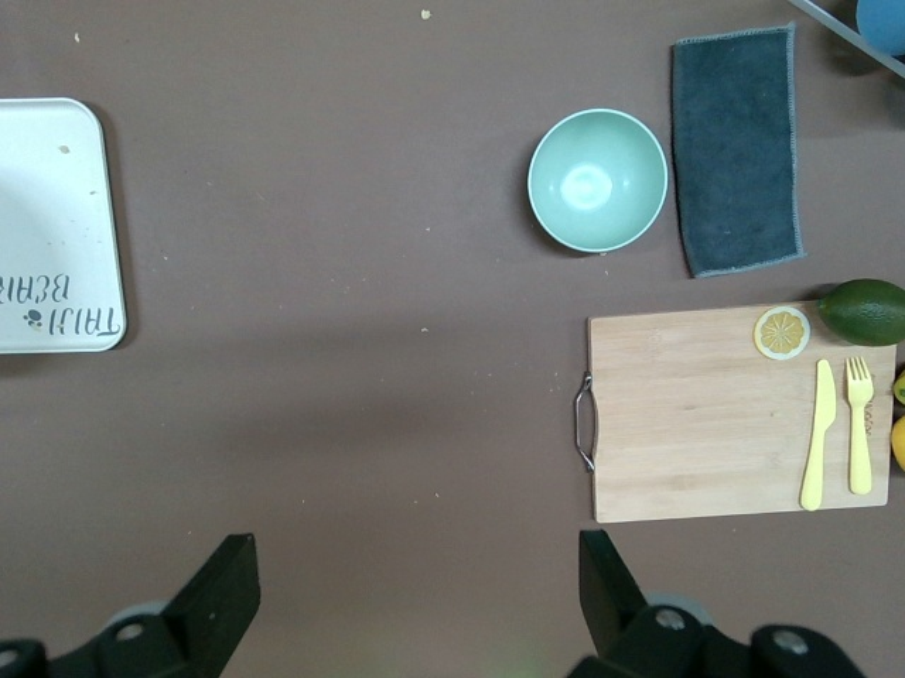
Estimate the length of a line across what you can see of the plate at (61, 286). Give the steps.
True span ≈ 27.0 cm
Edges: (62, 98), (62, 351)
Span in the image = 351 - 98 = 253 px
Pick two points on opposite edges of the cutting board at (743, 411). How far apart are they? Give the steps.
True span ≈ 23.8 cm
Edges: (737, 308), (750, 513)
Span in the image = √((750 - 737)² + (513 - 308)²) = 205 px
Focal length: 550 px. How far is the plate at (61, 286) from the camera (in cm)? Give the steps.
Depth = focal length × true span / span in the image = 550 × 27.0 / 253 = 58.7 cm
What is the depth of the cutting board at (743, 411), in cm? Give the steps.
Depth = focal length × true span / span in the image = 550 × 23.8 / 205 = 63.9 cm
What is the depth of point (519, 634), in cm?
66.0
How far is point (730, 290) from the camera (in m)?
0.589
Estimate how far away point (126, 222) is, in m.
0.588
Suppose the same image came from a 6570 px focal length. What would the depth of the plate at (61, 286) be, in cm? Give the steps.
Depth = focal length × true span / span in the image = 6570 × 27.0 / 253 = 701.1 cm
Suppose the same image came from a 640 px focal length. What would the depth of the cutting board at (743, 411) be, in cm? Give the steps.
Depth = focal length × true span / span in the image = 640 × 23.8 / 205 = 74.3 cm
